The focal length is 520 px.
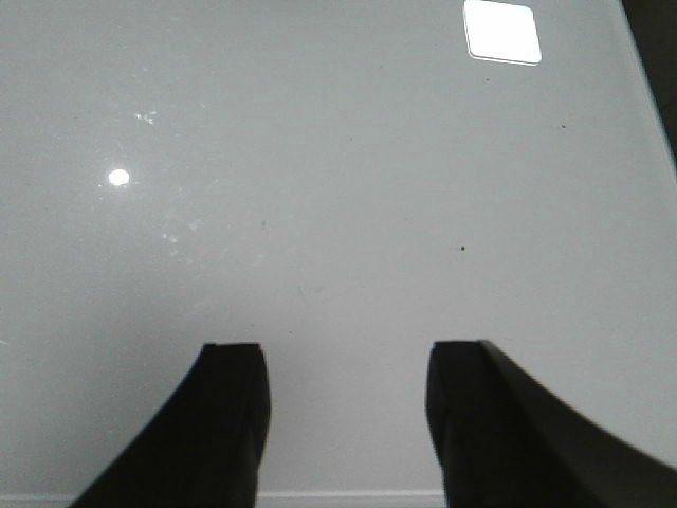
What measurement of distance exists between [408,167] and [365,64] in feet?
0.35

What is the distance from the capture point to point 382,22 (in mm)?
479

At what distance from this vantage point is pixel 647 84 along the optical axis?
1.642 ft

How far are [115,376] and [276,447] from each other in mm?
106

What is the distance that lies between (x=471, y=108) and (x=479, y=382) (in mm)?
392

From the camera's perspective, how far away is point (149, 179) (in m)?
0.38

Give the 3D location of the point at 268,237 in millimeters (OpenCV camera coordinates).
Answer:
(-48, -3, 372)

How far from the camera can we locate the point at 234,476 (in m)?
0.08

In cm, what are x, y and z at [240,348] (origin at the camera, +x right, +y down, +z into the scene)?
(-1.9, 2.2, 10.6)

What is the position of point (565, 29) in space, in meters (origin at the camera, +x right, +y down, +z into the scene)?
(0.225, -0.208, 0.514)

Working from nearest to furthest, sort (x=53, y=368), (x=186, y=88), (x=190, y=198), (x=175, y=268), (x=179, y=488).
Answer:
(x=179, y=488)
(x=53, y=368)
(x=175, y=268)
(x=190, y=198)
(x=186, y=88)

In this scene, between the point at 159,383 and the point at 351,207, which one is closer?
the point at 159,383

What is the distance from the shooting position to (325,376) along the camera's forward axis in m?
0.34

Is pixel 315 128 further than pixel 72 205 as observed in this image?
Yes

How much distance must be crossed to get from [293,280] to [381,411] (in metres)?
0.10

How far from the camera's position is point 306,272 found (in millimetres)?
365

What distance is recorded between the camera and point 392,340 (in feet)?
1.16

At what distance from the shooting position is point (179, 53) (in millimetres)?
428

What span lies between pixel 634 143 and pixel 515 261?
177 millimetres

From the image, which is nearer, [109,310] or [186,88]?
[109,310]

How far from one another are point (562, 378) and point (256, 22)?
1.229 feet

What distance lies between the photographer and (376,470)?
319 millimetres

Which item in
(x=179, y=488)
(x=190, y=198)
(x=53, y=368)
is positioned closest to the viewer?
(x=179, y=488)
